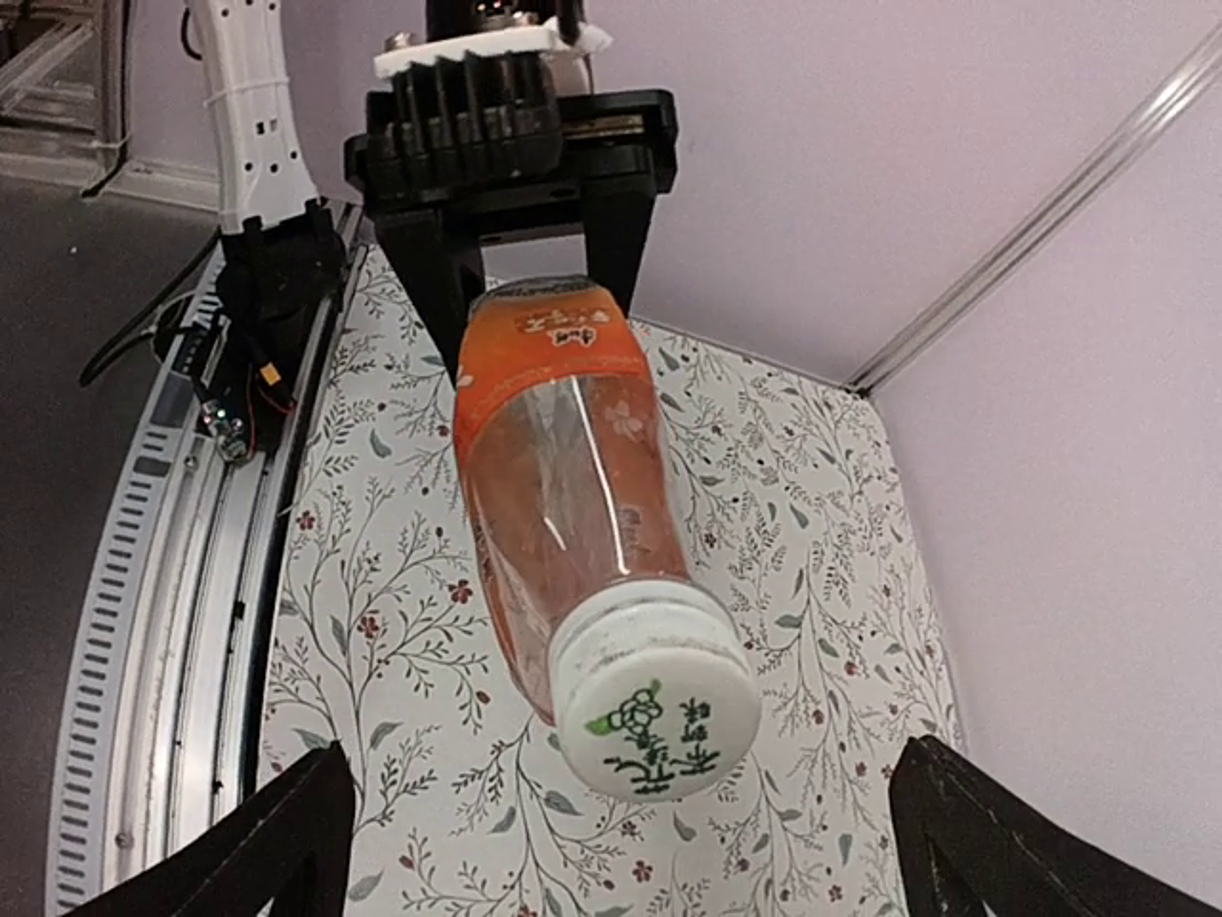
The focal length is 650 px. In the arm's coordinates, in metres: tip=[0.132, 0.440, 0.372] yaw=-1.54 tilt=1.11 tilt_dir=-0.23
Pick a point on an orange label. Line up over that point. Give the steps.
Orange label: pixel (537, 333)
Going straight down, the gripper lands at: (622, 788)
Error right in the image ≈ -0.020 m
Error up in the image ≈ 0.086 m
Image right, in the arm's axes = (cos(yaw), sin(yaw)) = (cos(-1.54), sin(-1.54)) = (0.031, -1.000)
Image up, in the arm's axes = (-sin(yaw), cos(yaw)) = (1.000, 0.031)
Move = error right × image right + error up × image up = -0.020 × (0.031, -1.000) + 0.086 × (1.000, 0.031) = (0.085, 0.023) m
Goal = tip + move = (0.132, 0.440) + (0.085, 0.023) = (0.217, 0.463) m
Length of the move = √(0.085² + 0.023²) = 0.088 m
Lined up to begin with (within 0.02 m)? 0.088 ≥ 0.02, so no
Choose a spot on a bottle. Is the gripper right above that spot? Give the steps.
Bottle: pixel (621, 650)
Going straight down, the gripper lands at: (622, 788)
Error right in the image ≈ -0.011 m
Error up in the image ≈ 0.016 m
Image right, in the arm's axes = (cos(yaw), sin(yaw)) = (cos(-1.54), sin(-1.54)) = (0.031, -1.000)
Image up, in the arm's axes = (-sin(yaw), cos(yaw)) = (1.000, 0.031)
Move = error right × image right + error up × image up = -0.011 × (0.031, -1.000) + 0.016 × (1.000, 0.031) = (0.016, 0.011) m
Goal = tip + move = (0.132, 0.440) + (0.016, 0.011) = (0.148, 0.451) m
Length of the move = √(0.016² + 0.011²) = 0.019 m
Lined up (within 0.02 m)? 0.019 < 0.02, so yes
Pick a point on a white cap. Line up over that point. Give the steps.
White cap: pixel (655, 696)
Going straight down, the gripper lands at: (622, 788)
Error right in the image ≈ -0.005 m, after correcting for the viewing angle (in raw pixels, the point is right of the landing spot)
Error up in the image ≈ 0.011 m
Image right, in the arm's axes = (cos(yaw), sin(yaw)) = (cos(-1.54), sin(-1.54)) = (0.031, -1.000)
Image up, in the arm's axes = (-sin(yaw), cos(yaw)) = (1.000, 0.031)
Move = error right × image right + error up × image up = -0.005 × (0.031, -1.000) + 0.011 × (1.000, 0.031) = (0.011, 0.005) m
Goal = tip + move = (0.132, 0.440) + (0.011, 0.005) = (0.143, 0.445) m
Length of the move = √(0.011² + 0.005²) = 0.012 m
Lined up to begin with (within 0.02 m)? 0.012 < 0.02, so yes
